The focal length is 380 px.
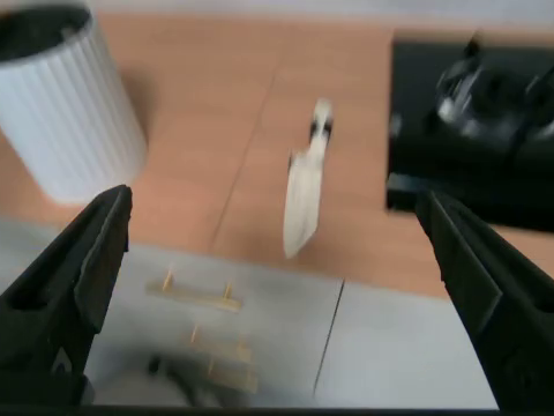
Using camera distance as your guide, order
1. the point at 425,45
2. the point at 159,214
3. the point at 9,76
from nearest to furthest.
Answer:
the point at 9,76
the point at 159,214
the point at 425,45

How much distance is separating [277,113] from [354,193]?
0.612 ft

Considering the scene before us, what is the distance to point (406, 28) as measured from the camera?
0.725 m

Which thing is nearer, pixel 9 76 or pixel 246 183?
pixel 9 76

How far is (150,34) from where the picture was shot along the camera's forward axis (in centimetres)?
73.5

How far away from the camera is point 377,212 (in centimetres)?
47.5

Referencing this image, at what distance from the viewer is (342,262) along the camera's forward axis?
438 mm

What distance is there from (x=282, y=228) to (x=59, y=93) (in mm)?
285

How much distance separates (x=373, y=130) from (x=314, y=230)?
202 millimetres

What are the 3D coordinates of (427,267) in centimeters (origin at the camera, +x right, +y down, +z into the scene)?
(16.7, 6.6, 43.5)

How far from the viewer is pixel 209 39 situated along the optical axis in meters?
0.712

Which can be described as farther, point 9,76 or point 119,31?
point 119,31

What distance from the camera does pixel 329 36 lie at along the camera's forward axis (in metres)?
0.716

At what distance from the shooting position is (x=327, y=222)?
0.467m

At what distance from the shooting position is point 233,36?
0.719 meters

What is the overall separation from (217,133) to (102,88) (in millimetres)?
186

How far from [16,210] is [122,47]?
1.278ft

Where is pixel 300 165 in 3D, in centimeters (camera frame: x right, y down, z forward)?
(3.0, -5.6, 50.8)

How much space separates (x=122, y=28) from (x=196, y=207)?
0.507 meters

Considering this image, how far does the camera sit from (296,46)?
2.290 ft

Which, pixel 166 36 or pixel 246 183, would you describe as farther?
pixel 166 36

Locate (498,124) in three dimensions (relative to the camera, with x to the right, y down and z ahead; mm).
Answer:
(313, -119, 560)

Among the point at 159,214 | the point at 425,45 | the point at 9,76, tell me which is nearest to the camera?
the point at 9,76
